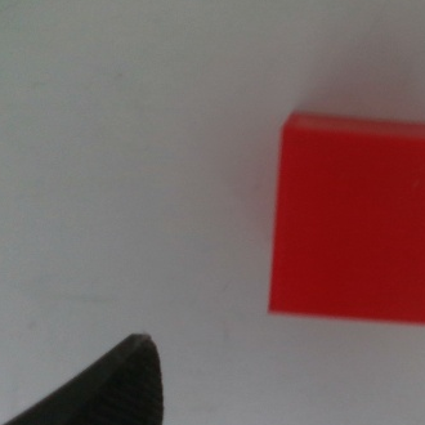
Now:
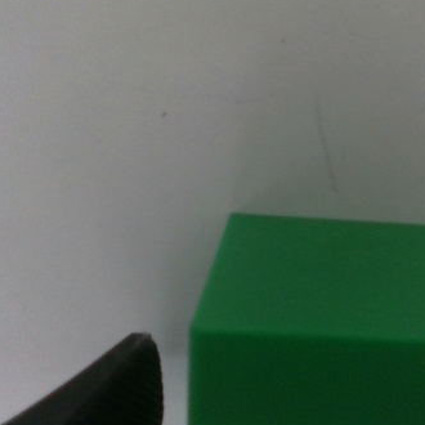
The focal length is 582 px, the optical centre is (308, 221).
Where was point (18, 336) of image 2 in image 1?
out of view
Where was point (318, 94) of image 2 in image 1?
out of view
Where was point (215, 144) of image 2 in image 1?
out of view
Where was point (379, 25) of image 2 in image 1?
out of view
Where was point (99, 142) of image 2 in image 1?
out of view
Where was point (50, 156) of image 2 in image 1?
out of view
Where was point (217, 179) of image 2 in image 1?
out of view
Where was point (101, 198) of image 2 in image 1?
out of view
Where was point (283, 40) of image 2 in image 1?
out of view
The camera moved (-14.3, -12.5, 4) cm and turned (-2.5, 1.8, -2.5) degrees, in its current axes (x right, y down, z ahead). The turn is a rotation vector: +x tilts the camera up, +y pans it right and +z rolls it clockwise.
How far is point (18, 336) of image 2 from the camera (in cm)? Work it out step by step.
Same point in image 1: out of view, so can't triangulate
Depth: about 13.0 cm
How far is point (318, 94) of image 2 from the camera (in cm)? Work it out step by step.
Same point in image 1: out of view, so can't triangulate
Depth: about 11.7 cm
